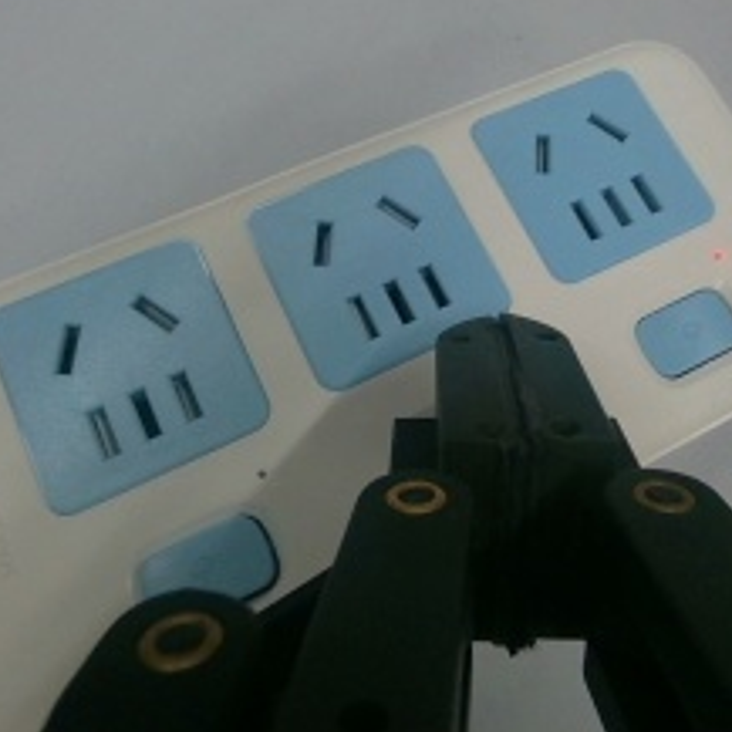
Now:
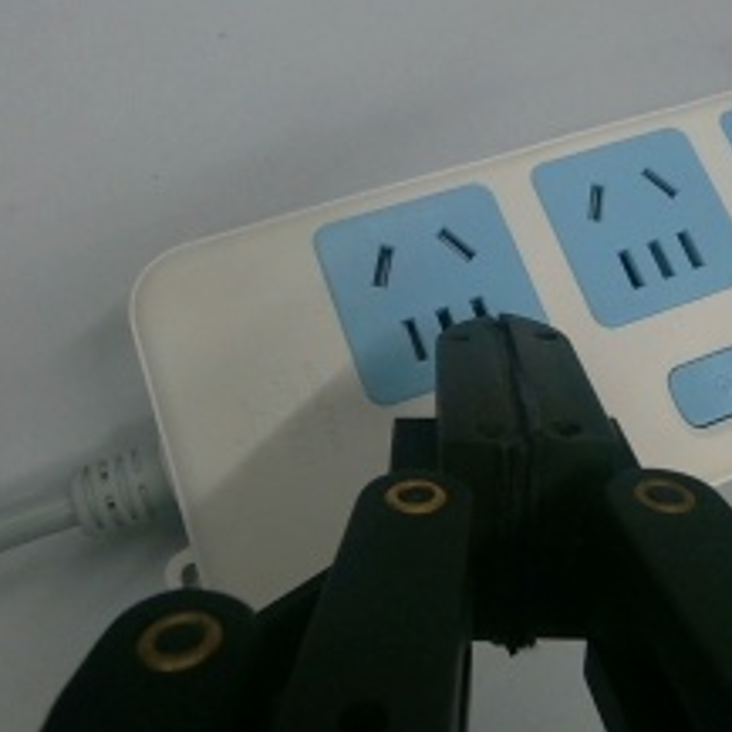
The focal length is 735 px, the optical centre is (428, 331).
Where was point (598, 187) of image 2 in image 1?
[326, 225]
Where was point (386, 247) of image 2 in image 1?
[71, 327]
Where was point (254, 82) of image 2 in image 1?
out of view
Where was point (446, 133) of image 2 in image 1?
[206, 168]
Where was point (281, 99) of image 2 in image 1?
[17, 150]
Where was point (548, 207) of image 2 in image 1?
[265, 256]
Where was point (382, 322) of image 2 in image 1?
[66, 415]
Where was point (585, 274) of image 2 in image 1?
[308, 331]
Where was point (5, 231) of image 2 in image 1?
out of view
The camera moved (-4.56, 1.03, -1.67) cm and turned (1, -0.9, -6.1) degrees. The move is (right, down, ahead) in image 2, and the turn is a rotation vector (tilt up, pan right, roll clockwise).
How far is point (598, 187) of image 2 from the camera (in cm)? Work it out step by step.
In image 1: (326, 225)
Lens distortion: small
With the camera's turn undone = (326, 225) rotated by (-1, 0.9, 6.1) degrees = (349, 229)
Shift in x = 349 − 598 = -249 px
Pixels from centre = 349 − 428 = -79 px
Depth = (focal length × move right − pixels from centre × move ahead) ÷ shift = (735 × (-4.56) − (-79) × (-1.67)) ÷ (-249) = (-3351.6 − 131.93) ÷ (-249) = -3483.53 ÷ (-249) = 14.0 cm
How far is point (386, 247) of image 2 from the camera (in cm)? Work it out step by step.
In image 1: (71, 327)
Lens distortion: small
With the camera's turn undone = (71, 327) rotated by (-1, 0.9, 6.1) degrees = (87, 303)
Shift in x = 87 − 386 = -299 px
Pixels from centre = 87 − 428 = -341 px
Depth = (focal length × move right − pixels from centre × move ahead) ÷ shift = (735 × (-4.56) − (-341) × (-1.67)) ÷ (-299) = (-3351.6 − 569.47) ÷ (-299) = -3921.07 ÷ (-299) = 13.1 cm
